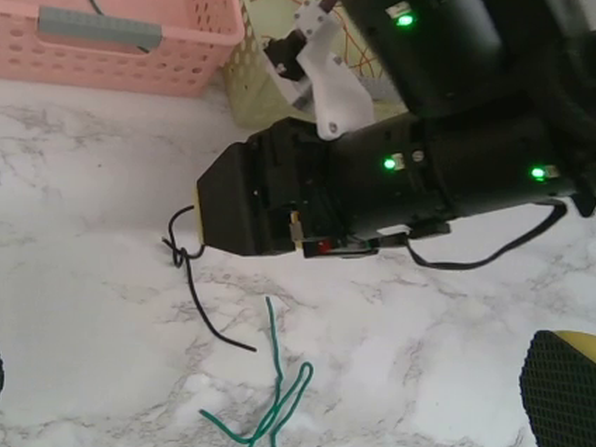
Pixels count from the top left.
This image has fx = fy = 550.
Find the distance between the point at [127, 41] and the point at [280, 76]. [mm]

Best guess: 125 mm.

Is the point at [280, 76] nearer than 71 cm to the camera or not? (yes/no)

Yes

